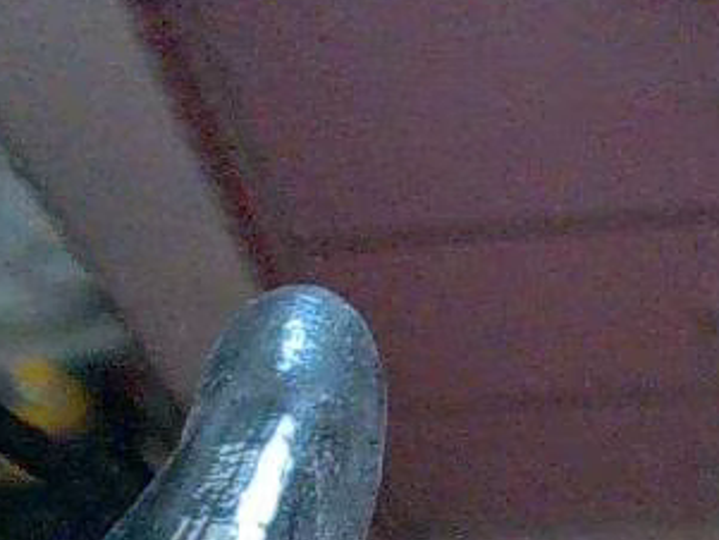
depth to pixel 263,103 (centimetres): 50.9
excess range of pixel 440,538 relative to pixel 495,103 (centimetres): 38.5
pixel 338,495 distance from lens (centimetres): 7.8
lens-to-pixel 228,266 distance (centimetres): 55.8
